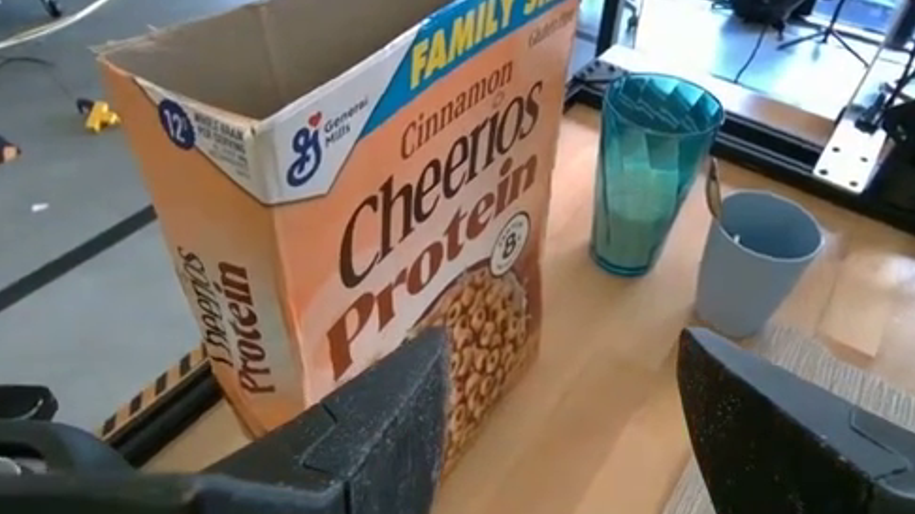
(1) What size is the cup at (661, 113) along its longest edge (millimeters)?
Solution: about 167 millimeters
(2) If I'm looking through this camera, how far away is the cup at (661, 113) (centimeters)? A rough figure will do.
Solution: about 49 centimeters
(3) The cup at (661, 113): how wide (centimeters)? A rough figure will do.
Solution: about 8 centimeters
